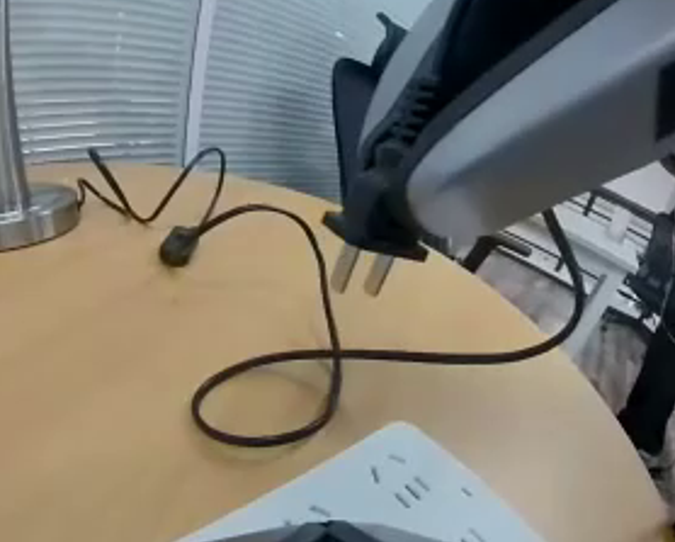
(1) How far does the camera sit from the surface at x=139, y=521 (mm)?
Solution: Roughly 103 millimetres from the viewpoint.
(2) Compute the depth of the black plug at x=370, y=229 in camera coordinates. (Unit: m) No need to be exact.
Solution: The camera is 0.09 metres from the black plug at x=370, y=229.
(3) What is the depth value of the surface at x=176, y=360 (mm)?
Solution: 191 millimetres from the camera.
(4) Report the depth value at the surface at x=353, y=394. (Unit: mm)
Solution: Approximately 200 millimetres.
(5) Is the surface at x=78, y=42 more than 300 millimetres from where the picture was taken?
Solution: Yes.
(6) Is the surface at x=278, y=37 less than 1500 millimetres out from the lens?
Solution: Yes.
